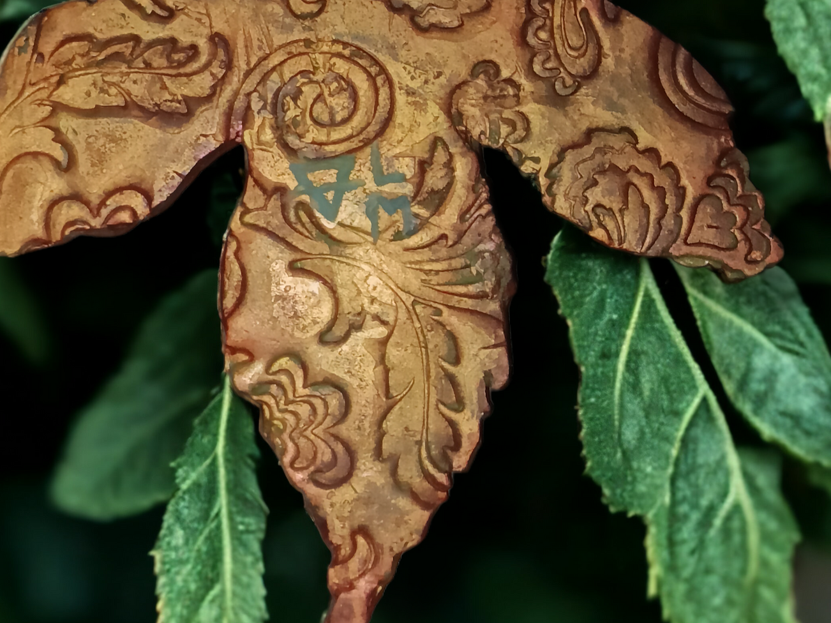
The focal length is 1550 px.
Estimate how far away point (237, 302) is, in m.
0.128
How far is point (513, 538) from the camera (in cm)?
17.0
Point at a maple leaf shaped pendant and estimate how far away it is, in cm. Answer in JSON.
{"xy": [360, 134], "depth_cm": 12.8}
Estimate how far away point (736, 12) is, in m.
0.163
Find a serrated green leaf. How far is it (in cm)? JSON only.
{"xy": [686, 492], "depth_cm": 14.5}
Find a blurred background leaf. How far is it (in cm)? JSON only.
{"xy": [144, 409], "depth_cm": 15.9}
